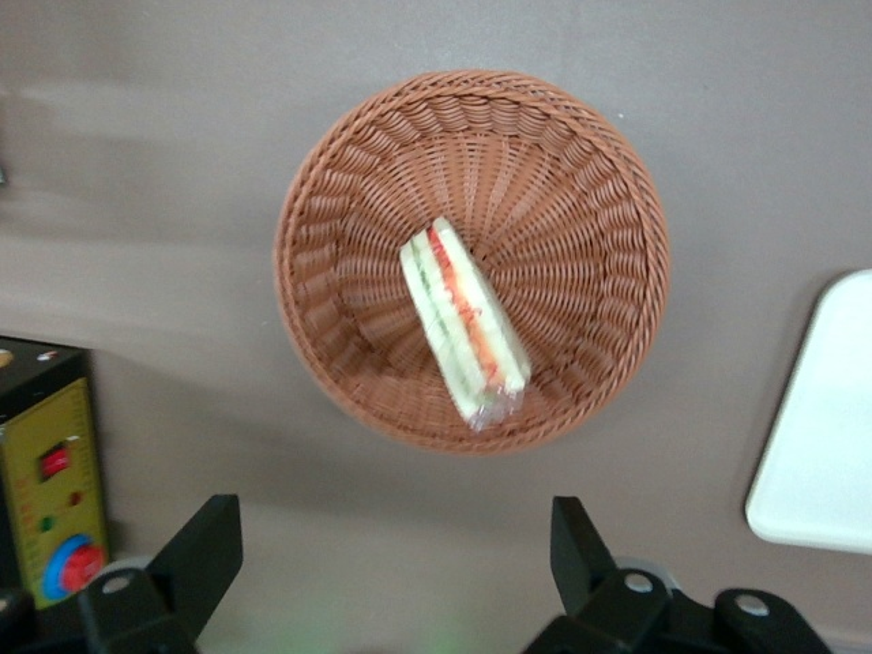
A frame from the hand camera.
how far till the fingertips are even with the sandwich at pixel (461, 319)
Measure in millimetres. Format: JSON -> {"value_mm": 210}
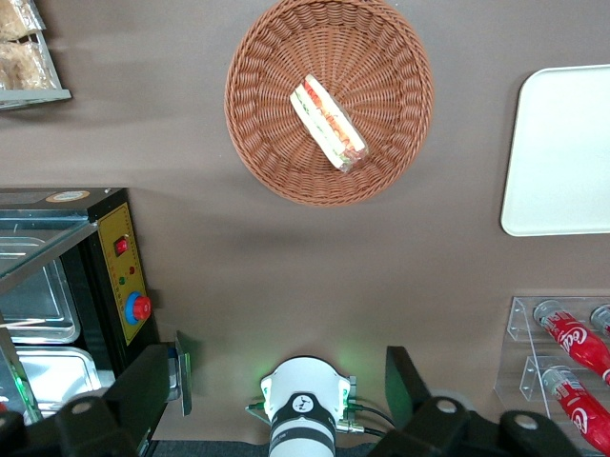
how far till the fingertips are even with the sandwich at pixel (329, 124)
Measure in millimetres. Format: JSON -> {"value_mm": 356}
